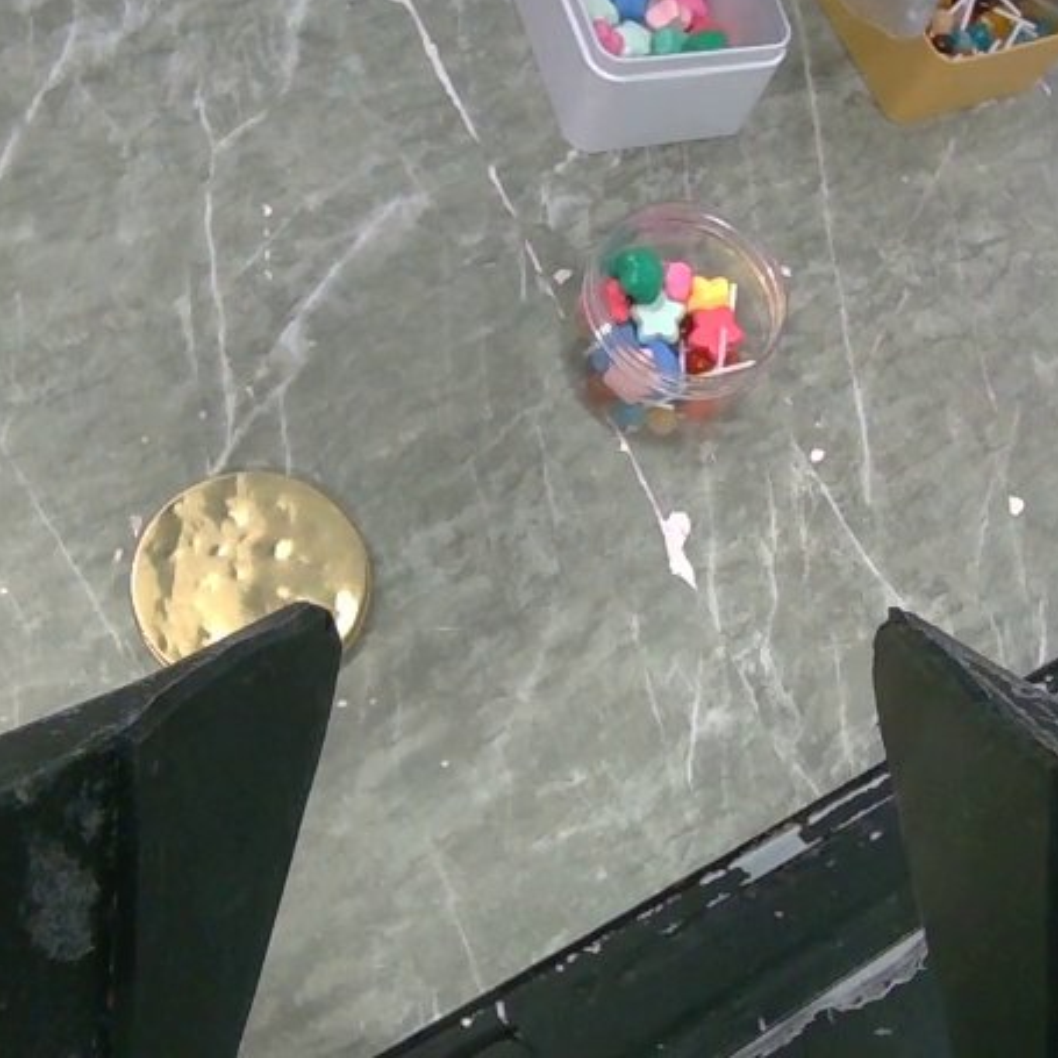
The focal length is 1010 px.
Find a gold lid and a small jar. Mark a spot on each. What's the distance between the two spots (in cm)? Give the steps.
Gold lid: at (249, 547), depth ≈ 37.3 cm
Small jar: at (661, 384), depth ≈ 39.4 cm
Offset across the image ≈ 16.6 cm
Depth offset = 39.4 − 37.3 = 2.1 cm
Total distance = √(offset across the image² + depth offset²) = √(16.6² + 2.1²) = 16.7 cm
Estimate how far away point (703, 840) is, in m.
0.401
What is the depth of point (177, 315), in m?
0.400
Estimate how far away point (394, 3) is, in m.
0.471
